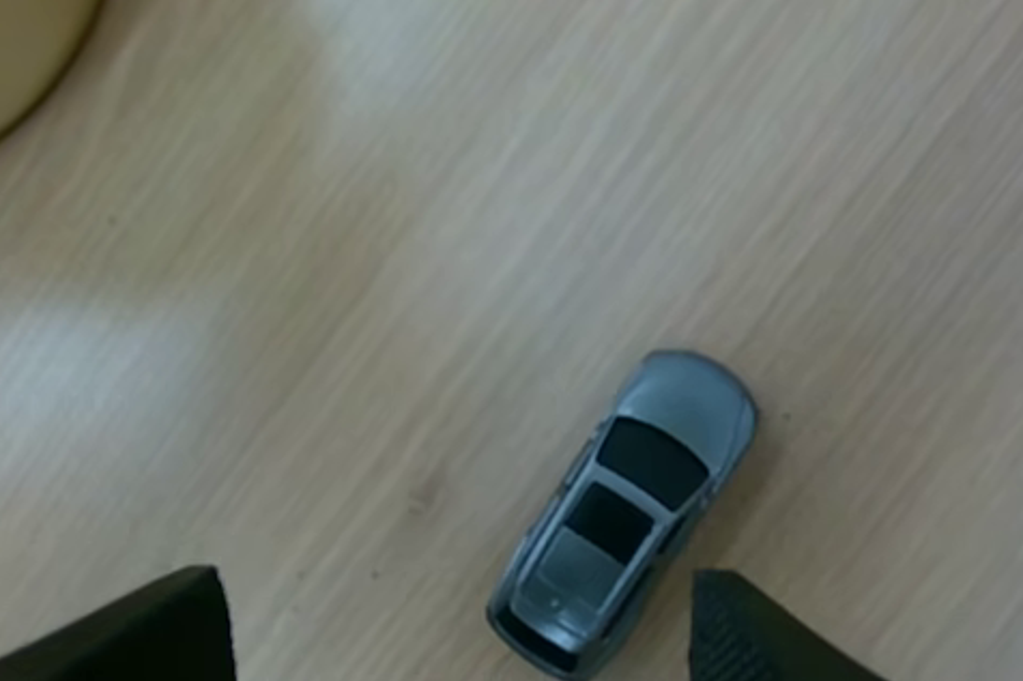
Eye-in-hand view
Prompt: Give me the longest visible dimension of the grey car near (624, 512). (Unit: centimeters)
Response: 6.6 cm

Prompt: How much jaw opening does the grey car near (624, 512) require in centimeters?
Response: 2.5 cm

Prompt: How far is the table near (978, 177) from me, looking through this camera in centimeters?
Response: 16.8 cm

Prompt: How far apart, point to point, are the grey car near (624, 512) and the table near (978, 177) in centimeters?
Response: 10.0 cm

